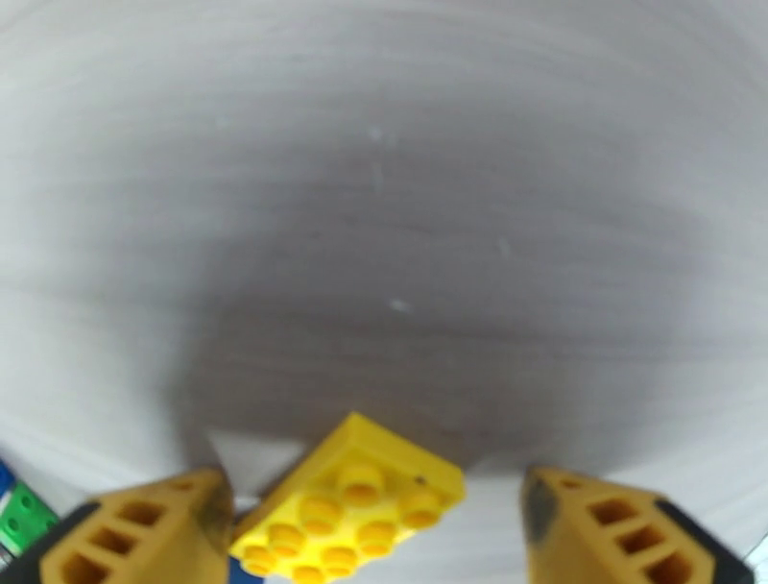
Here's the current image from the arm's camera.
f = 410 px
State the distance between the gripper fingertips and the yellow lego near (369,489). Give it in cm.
2 centimeters

